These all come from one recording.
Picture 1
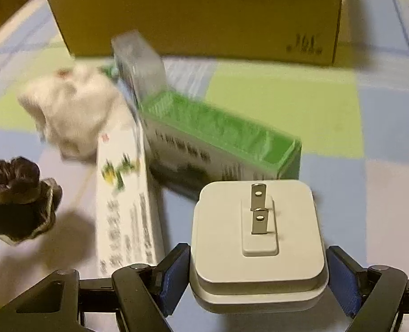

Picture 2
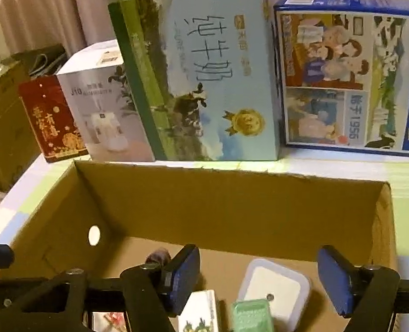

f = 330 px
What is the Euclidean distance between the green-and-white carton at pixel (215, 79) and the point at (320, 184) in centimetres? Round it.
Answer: 23 cm
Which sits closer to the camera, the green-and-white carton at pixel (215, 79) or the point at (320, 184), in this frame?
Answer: the point at (320, 184)
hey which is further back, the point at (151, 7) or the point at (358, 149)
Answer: the point at (358, 149)
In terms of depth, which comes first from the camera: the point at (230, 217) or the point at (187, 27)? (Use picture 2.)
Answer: the point at (230, 217)
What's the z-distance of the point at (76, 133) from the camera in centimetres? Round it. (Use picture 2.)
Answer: 60 cm
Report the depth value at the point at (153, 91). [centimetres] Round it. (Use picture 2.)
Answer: 48 cm
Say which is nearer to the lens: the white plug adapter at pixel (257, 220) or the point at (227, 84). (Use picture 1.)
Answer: the white plug adapter at pixel (257, 220)
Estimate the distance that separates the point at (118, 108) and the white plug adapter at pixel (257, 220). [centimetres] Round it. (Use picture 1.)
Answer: 21 cm
